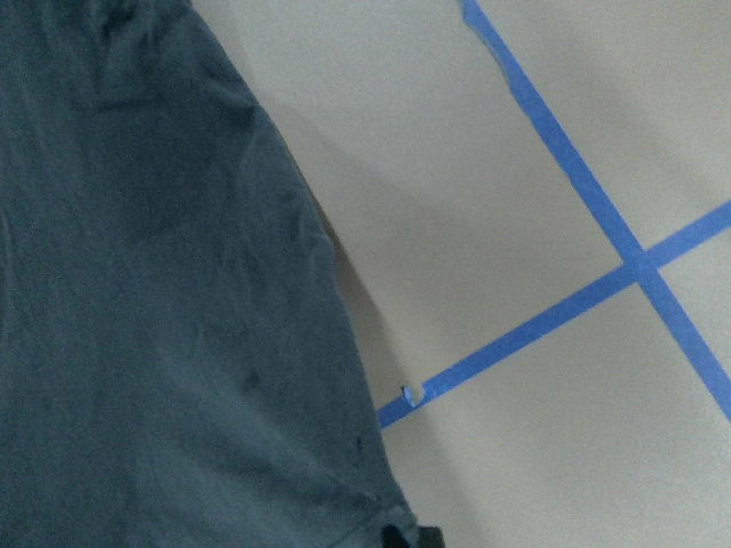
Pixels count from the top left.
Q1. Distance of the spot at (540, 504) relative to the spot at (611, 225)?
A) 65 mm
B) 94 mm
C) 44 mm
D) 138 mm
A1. D

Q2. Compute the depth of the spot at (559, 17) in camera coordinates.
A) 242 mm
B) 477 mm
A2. A

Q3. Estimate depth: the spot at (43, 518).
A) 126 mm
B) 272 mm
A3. B

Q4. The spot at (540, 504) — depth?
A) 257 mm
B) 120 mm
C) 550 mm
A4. A

